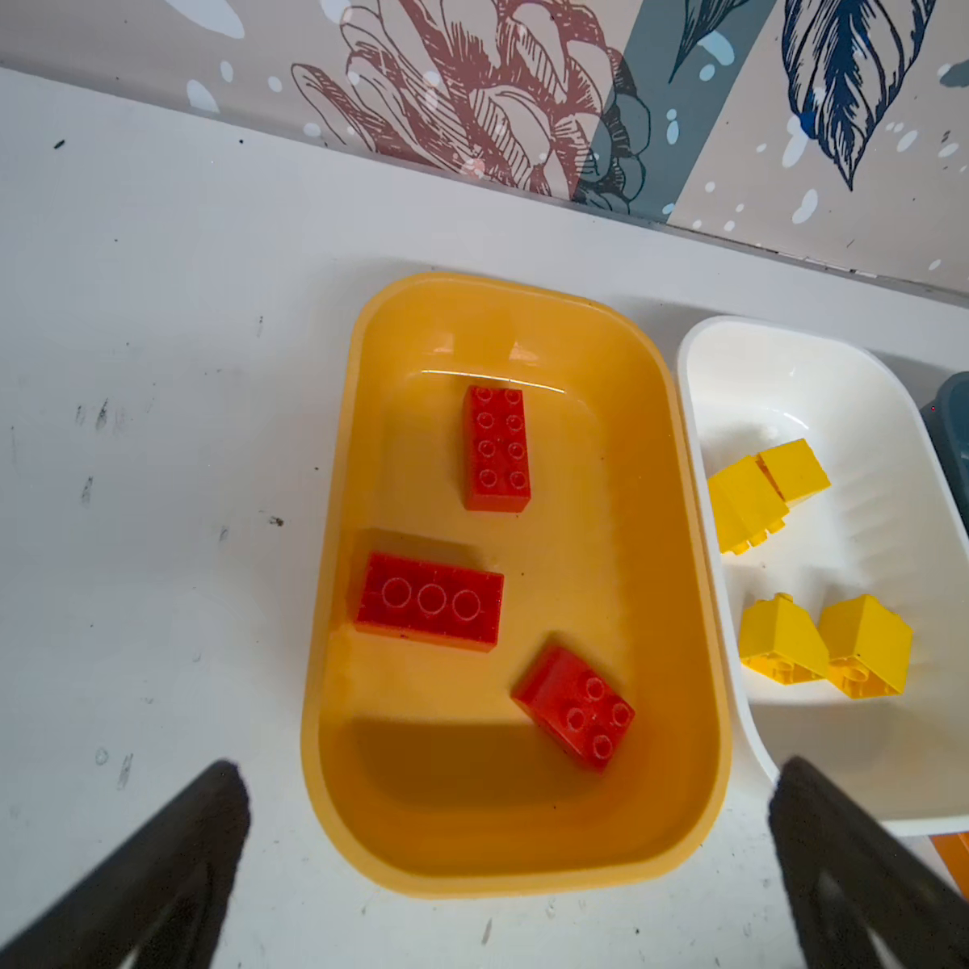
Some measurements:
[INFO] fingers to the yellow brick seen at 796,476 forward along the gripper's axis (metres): 0.223
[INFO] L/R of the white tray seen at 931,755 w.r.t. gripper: right
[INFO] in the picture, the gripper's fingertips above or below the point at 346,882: above
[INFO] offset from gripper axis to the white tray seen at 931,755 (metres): right 0.226 / down 0.167
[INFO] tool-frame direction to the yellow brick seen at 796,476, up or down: down
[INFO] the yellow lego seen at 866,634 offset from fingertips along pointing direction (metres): 0.161
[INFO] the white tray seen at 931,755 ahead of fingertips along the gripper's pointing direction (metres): 0.131
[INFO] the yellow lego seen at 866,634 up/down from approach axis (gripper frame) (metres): down 0.115
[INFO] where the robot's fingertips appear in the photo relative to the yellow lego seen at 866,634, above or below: below
